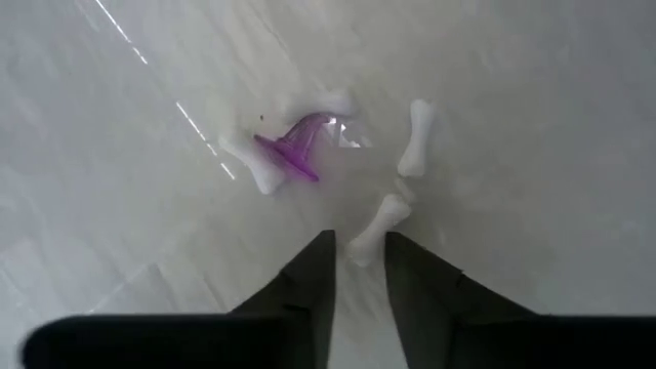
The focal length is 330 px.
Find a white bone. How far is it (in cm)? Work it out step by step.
Pixel: (395, 210)
Edges: (352, 260), (402, 199)
Apparent size = √((402 − 352)² + (260 − 199)²) = 79 px
Real size ≈ 2.6 cm
Distance = focal length × real size ÷ apparent size = 330 × 2.6 ÷ 79 = 10.9 cm
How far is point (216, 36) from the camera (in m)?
0.110
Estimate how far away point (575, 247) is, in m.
0.108
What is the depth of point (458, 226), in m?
0.109
